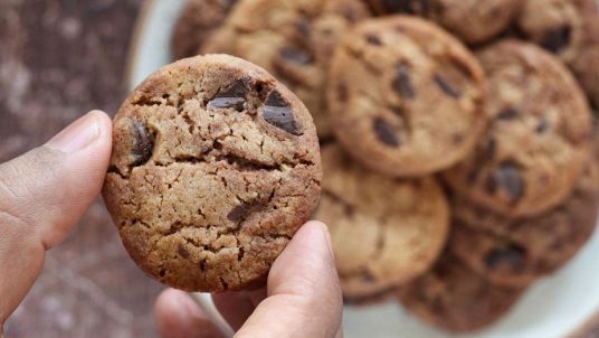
[request] Length of the chocolate chip near (142, 143)? A rough figure will do. Tell me briefly.
[reply] Roughly 1 cm.
[request] I'd like to know the width of the chocolate chip cookie near (210, 174). A rough figure will do. Tell me briefly.
[reply] 6 cm, roughly.
[request] What's the distance to the chocolate chip near (142, 143) from the camera position? A rough figure will do. Tell me briefly.
[reply] Close to 24 cm.
[request] Give me the depth of the chocolate chip cookie near (210, 174). A rough figure will do. Tell me briefly.
[reply] Somewhere near 24 cm.
[request] Straight-line distance, the chocolate chip near (142, 143) to the chocolate chip cookie near (210, 174)? A rough figure will do. Tell me briefly.
[reply] I'd say 2 cm.
